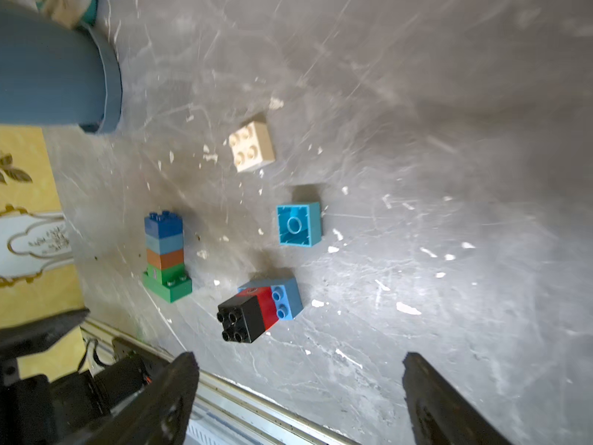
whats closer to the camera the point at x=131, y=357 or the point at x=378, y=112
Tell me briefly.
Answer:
The nearer one is the point at x=378, y=112.
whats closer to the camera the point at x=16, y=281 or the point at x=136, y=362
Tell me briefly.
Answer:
The nearer one is the point at x=136, y=362.
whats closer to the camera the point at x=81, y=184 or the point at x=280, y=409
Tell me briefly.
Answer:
The nearer one is the point at x=280, y=409.
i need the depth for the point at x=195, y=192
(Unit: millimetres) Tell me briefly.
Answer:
301 millimetres.
